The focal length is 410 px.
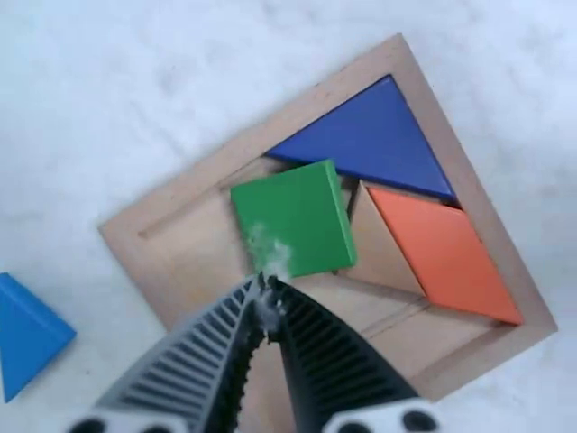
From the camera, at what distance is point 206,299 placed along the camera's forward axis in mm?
153

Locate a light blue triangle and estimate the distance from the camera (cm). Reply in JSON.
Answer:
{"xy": [28, 336], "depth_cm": 14.6}

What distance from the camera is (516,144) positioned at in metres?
0.148

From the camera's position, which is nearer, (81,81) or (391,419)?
(391,419)

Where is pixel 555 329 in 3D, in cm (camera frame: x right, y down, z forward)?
(9.8, 4.1, 15.0)

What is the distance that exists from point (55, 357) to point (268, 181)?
10.4 centimetres

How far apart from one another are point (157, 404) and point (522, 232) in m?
0.138

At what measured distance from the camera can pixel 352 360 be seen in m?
0.091

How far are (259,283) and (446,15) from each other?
0.369 feet

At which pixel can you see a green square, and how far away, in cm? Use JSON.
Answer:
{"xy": [292, 231], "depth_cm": 13.9}

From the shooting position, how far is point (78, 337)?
15.5 cm

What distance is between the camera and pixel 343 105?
13.7 centimetres

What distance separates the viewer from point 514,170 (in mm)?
150

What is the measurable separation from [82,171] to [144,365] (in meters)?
0.088

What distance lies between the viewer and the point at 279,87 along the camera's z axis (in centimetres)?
14.5

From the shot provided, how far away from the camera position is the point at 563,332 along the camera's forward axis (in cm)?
15.8

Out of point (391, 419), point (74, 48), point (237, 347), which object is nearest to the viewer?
point (391, 419)

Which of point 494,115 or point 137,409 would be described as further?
point 494,115

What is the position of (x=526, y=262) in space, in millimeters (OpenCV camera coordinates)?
(90, 17, 154)
